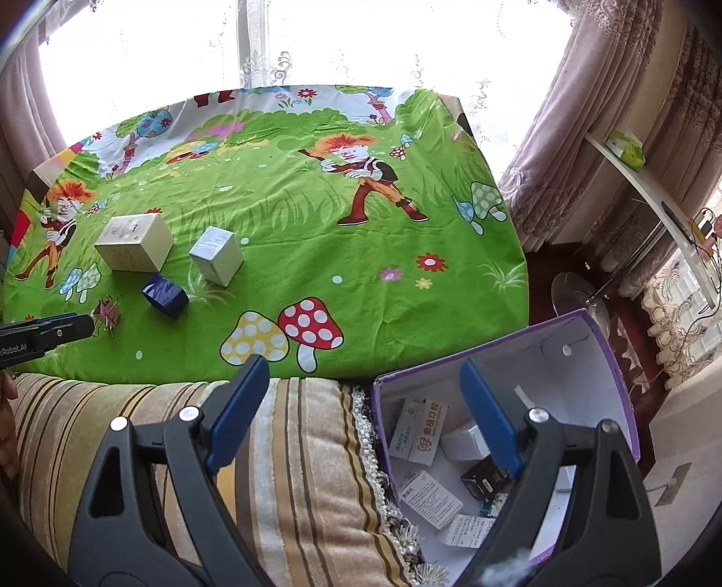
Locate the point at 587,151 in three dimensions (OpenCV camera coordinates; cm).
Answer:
(77.9, -45.3, 66.0)

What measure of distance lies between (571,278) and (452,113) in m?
1.239

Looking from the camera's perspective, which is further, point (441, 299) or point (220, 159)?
point (220, 159)

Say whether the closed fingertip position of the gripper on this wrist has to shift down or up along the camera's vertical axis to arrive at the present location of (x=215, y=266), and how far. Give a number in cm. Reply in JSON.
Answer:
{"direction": "up", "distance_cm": 5.0}

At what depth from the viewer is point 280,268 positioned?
0.284 m

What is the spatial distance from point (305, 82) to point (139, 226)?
549mm

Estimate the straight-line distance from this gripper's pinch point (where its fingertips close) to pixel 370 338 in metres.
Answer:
0.120

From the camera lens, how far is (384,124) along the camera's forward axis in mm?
506

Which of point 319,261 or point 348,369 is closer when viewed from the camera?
point 348,369

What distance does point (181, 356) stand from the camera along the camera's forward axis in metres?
0.214

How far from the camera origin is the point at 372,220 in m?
0.340

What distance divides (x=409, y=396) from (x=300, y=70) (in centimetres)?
72.4

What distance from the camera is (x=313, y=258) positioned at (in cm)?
29.0

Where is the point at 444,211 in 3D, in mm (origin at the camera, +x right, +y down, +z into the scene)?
(105, -93, 352)

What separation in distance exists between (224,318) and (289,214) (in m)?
0.155

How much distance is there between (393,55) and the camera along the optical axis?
53.6cm

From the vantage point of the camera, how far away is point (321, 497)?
11.6 cm

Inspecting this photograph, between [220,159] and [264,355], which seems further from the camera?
[220,159]

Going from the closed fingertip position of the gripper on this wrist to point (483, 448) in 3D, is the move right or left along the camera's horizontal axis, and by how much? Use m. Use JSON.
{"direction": "right", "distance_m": 0.109}

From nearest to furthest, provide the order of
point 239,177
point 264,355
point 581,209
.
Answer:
point 264,355, point 239,177, point 581,209

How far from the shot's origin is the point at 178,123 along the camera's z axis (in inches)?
18.19

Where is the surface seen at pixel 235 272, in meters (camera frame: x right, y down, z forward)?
(-0.139, -0.009, 0.274)

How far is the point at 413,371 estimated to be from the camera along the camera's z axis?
23.0 centimetres

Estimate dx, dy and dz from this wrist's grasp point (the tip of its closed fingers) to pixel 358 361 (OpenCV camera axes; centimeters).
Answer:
(-0.7, 3.4, 10.6)

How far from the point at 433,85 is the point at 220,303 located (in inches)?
29.77

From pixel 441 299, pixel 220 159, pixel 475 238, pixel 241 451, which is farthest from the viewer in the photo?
pixel 220 159

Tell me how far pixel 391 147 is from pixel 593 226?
1.365 m
